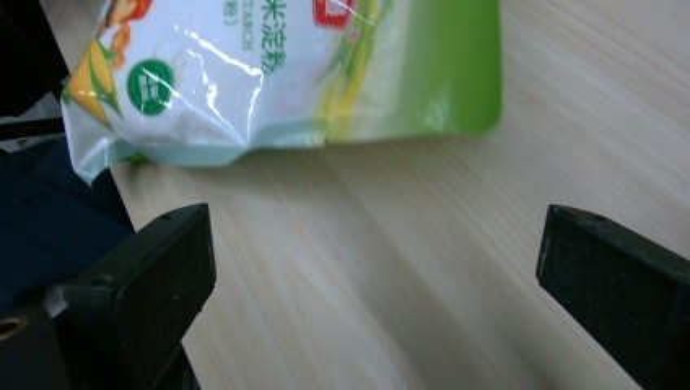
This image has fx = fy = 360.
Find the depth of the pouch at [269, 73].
14 cm

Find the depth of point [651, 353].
6 cm

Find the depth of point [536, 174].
13 cm

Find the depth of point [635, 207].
12 cm

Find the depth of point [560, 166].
13 cm

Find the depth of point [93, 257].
19 cm

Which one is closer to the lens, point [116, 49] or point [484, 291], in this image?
Point [484, 291]

